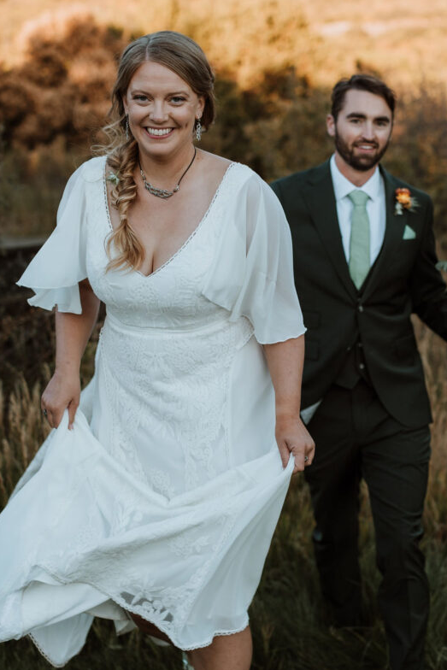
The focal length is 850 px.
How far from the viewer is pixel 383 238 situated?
3.51m

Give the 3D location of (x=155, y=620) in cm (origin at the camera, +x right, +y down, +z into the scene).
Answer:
(-21, 89, 270)

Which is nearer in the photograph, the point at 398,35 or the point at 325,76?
the point at 325,76

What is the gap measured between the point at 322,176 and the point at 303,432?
131 centimetres

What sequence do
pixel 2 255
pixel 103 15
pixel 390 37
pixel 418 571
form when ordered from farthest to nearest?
1. pixel 390 37
2. pixel 103 15
3. pixel 2 255
4. pixel 418 571

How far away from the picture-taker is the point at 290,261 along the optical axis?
2834 mm

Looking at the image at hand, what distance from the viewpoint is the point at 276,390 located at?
2805 mm

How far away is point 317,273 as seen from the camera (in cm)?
350

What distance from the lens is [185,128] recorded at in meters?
2.68

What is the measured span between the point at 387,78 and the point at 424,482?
51.7ft

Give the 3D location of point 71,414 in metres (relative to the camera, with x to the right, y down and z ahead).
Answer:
(-0.51, 0.27, 2.91)

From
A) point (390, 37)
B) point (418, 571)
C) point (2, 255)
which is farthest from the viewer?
point (390, 37)

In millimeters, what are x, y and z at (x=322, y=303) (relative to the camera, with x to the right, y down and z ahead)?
(409, -129, 3507)

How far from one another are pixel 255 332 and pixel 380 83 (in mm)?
1459

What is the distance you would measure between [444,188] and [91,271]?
28.7ft

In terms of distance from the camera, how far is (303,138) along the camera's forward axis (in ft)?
37.8

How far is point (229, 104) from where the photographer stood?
622 inches

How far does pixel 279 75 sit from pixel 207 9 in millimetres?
2255

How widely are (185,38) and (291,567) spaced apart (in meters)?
2.72

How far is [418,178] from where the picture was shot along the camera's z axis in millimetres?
11126

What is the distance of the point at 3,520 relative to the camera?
9.13 feet

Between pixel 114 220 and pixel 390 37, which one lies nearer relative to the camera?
pixel 114 220

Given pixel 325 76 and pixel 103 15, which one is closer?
pixel 325 76
